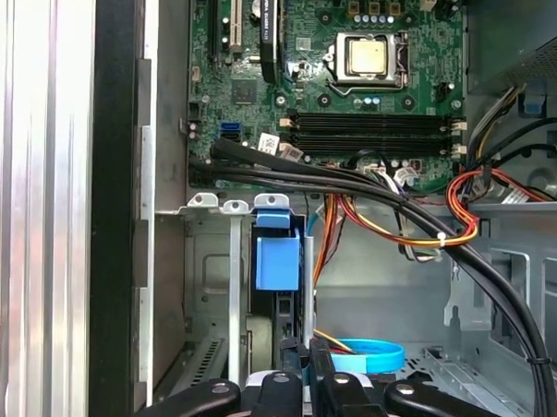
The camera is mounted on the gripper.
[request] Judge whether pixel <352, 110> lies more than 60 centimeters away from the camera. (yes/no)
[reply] No.
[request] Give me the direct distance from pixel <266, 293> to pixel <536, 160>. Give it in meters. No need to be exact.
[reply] 0.30 meters.
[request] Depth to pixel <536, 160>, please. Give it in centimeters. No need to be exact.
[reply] 33 centimeters.
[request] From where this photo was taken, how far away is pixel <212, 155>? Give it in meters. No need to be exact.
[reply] 0.29 meters.
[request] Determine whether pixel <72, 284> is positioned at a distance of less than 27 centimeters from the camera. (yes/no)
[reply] No.
